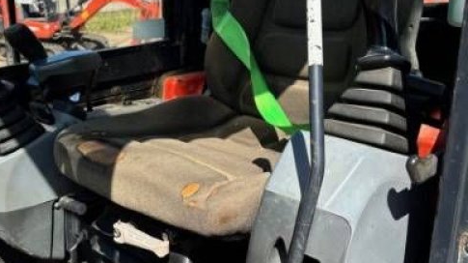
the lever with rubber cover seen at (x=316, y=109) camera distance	1.18 m.
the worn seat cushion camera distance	1.64 m.
